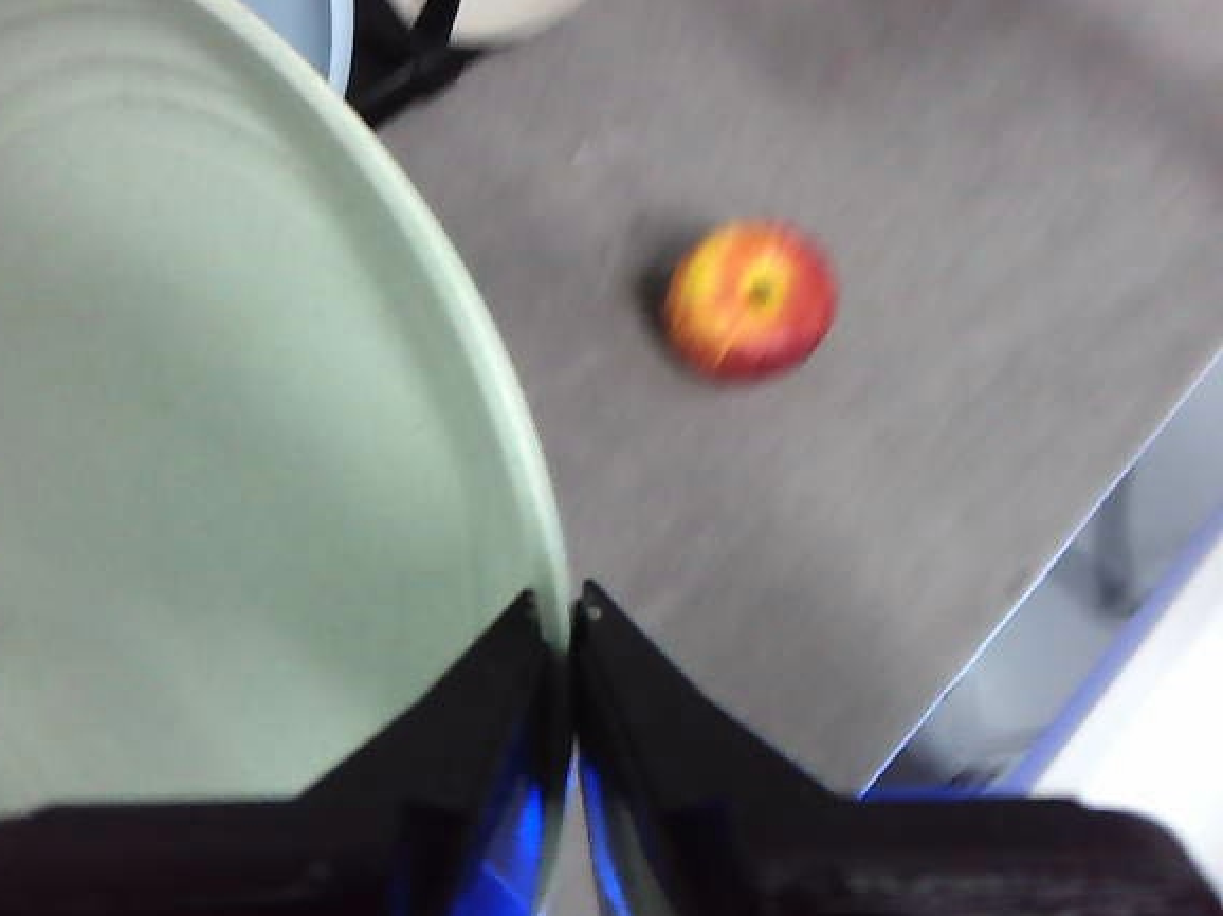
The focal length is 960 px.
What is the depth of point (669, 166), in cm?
48.8
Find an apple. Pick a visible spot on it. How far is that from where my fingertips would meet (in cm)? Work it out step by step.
Where the fingertips would meet: at (561, 614), depth: about 13.3 cm
Apple: at (750, 303), depth: about 40.4 cm
Forward = object depth - fingertip depth = 40.4 - 13.3 = 27.1 cm
Right of the fingertips: about 7.9 cm
Down from the fingertips: about -7.6 cm
Distance = sqrt(forward^2 + right^2 + down^2) = sqrt(27.1^2 + 7.9^2 + (-7.6)^2) = 29.2 cm
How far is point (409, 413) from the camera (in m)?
0.142
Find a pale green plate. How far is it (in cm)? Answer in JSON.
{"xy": [210, 472], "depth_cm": 16.7}
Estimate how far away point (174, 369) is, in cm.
16.3
